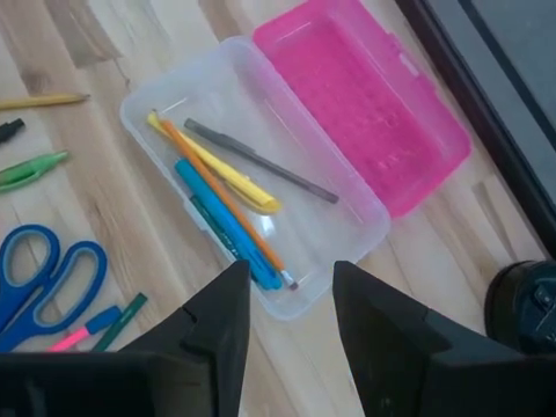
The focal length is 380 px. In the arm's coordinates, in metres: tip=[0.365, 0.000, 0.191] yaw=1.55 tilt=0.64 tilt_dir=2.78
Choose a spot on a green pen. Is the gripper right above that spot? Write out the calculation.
Green pen: pixel (26, 173)
Where the gripper would land: (209, 292)
Error right in the picture: about -0.145 m
Error up in the picture: about 0.088 m
Picture right, in the arm's axes = (cos(yaw), sin(yaw)) = (cos(1.55), sin(1.55)) = (0.021, 1.000)
Picture up, in the arm's axes = (-sin(yaw), cos(yaw)) = (-1.000, 0.021)
Move = error right * picture right + error up * picture up = -0.145 * (0.021, 1.000) + 0.088 * (-1.000, 0.021) = (-0.091, -0.143) m
Target = tip + move = (0.365, 0.000) + (-0.091, -0.143) = (0.274, -0.143) m
Length of the move = sqrt((-0.091)^2 + (-0.143)^2) = 0.169 m
Lined up (within 0.02 m)? 0.169 >= 0.02, so no
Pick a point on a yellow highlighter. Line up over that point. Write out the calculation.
Yellow highlighter: pixel (260, 200)
Where the gripper would land: (209, 292)
Error right in the picture: about 0.038 m
Error up in the picture: about 0.076 m
Picture right, in the arm's axes = (cos(yaw), sin(yaw)) = (cos(1.55), sin(1.55)) = (0.021, 1.000)
Picture up, in the arm's axes = (-sin(yaw), cos(yaw)) = (-1.000, 0.021)
Move = error right * picture right + error up * picture up = 0.038 * (0.021, 1.000) + 0.076 * (-1.000, 0.021) = (-0.075, 0.040) m
Target = tip + move = (0.365, 0.000) + (-0.075, 0.040) = (0.290, 0.040) m
Length of the move = sqrt((-0.075)^2 + 0.040^2) = 0.085 m
Lined up before the move (within 0.02 m)? 0.085 >= 0.02, so no
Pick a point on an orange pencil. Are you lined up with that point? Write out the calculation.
Orange pencil: pixel (169, 127)
Where the gripper would land: (209, 292)
Error right in the picture: about -0.040 m
Error up in the picture: about 0.134 m
Picture right, in the arm's axes = (cos(yaw), sin(yaw)) = (cos(1.55), sin(1.55)) = (0.021, 1.000)
Picture up, in the arm's axes = (-sin(yaw), cos(yaw)) = (-1.000, 0.021)
Move = error right * picture right + error up * picture up = -0.040 * (0.021, 1.000) + 0.134 * (-1.000, 0.021) = (-0.135, -0.037) m
Target = tip + move = (0.365, 0.000) + (-0.135, -0.037) = (0.230, -0.037) m
Length of the move = sqrt((-0.135)^2 + (-0.037)^2) = 0.140 m
Lined up (within 0.02 m)? 0.140 >= 0.02, so no
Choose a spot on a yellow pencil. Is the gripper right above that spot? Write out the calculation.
Yellow pencil: pixel (30, 103)
Where the gripper would land: (209, 292)
Error right in the picture: about -0.151 m
Error up in the picture: about 0.148 m
Picture right, in the arm's axes = (cos(yaw), sin(yaw)) = (cos(1.55), sin(1.55)) = (0.021, 1.000)
Picture up, in the arm's axes = (-sin(yaw), cos(yaw)) = (-1.000, 0.021)
Move = error right * picture right + error up * picture up = -0.151 * (0.021, 1.000) + 0.148 * (-1.000, 0.021) = (-0.151, -0.148) m
Target = tip + move = (0.365, 0.000) + (-0.151, -0.148) = (0.214, -0.148) m
Length of the move = sqrt((-0.151)^2 + (-0.148)^2) = 0.211 m
Lined up (within 0.02 m)? 0.211 >= 0.02, so no
